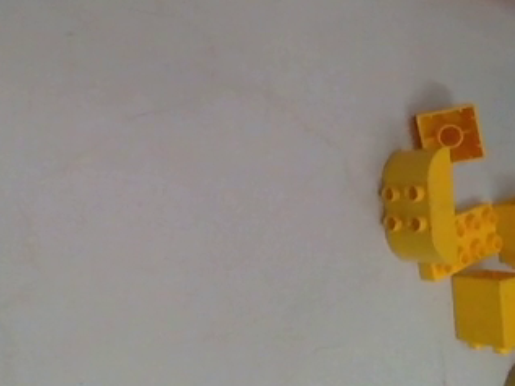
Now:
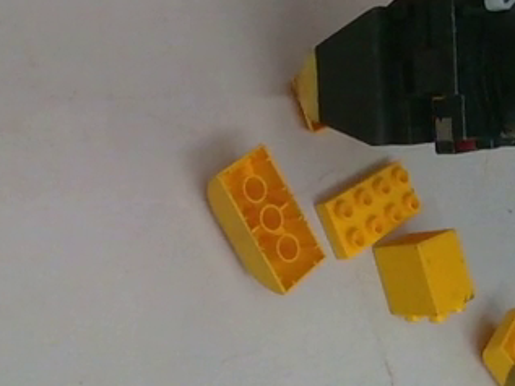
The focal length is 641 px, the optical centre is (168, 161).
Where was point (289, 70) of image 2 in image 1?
[413, 101]
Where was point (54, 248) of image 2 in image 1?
[202, 221]
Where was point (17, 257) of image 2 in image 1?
[173, 222]
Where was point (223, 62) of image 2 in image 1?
[362, 83]
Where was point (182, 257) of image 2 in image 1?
[301, 250]
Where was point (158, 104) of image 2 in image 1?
[304, 110]
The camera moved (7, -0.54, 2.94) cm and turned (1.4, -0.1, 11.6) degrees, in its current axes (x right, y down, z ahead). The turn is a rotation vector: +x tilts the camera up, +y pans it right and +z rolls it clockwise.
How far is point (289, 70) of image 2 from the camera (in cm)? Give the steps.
Match in image 1: (413, 101)
Lens distortion: small
Without the rotation = (413, 101) rotated by (-1.4, 0.1, -11.6) degrees = (398, 69)
Disparity in x = 398 − 289 = 109 px
Pixels from centre = 398 − 168 = 230 px
Depth = (focal length × move right − pixels from centre × move ahead) / disparity = (641 × 7 − 230 × 2.94) / 109 = (4487 − 676.2) / 109 = 3810.8 / 109 = 35.0 cm
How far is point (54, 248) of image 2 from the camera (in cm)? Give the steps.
Match in image 1: (202, 221)
Lens distortion: small
Without the rotation = (202, 221) rotated by (-1.4, 0.1, -11.6) degrees = (216, 229)
Disparity in x = 216 − 54 = 162 px
Pixels from centre = 216 − 168 = 48 px
Depth = (focal length × move right − pixels from centre × move ahead) / disparity = (641 × 7 − 48 × 2.94) / 162 = (4487 − 141.12) / 162 = 4345.88 / 162 = 26.8 cm
